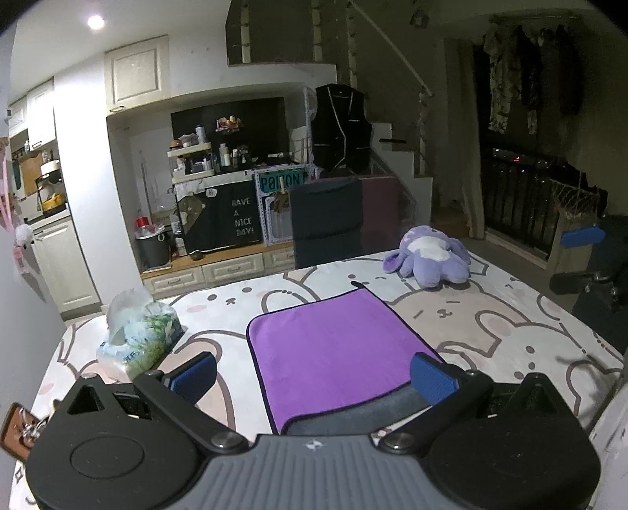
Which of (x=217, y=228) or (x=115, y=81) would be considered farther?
(x=217, y=228)

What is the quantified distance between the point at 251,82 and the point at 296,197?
112.0 cm

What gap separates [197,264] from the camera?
2173 millimetres

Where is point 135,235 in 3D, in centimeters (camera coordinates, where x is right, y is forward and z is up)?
(-141.1, 199.6, 40.7)

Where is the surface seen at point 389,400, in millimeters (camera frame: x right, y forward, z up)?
(109, 390, -165)

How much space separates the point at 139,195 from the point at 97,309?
1.059 meters

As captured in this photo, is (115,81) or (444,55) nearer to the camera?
(115,81)

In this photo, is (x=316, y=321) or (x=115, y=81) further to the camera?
(x=115, y=81)

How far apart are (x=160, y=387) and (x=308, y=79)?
2.266 meters

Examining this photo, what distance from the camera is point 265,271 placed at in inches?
93.36

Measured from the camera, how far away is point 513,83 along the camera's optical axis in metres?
1.450

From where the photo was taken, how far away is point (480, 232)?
9.337 ft

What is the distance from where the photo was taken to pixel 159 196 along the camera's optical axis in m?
2.246

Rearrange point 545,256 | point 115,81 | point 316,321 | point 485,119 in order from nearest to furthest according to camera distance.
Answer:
point 316,321 → point 115,81 → point 545,256 → point 485,119

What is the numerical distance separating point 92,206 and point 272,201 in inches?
55.82

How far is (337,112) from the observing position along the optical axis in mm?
1909

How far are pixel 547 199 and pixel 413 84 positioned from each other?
5.435ft

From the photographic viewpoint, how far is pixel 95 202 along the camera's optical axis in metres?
1.657

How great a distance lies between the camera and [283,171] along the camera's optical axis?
6.897ft

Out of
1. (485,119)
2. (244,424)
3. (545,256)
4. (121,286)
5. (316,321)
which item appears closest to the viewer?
(244,424)

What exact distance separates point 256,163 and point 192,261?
97.7 cm

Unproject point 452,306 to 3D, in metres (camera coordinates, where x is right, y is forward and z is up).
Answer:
(0.311, 0.604, -0.045)

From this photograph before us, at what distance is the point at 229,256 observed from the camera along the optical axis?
88.30 inches
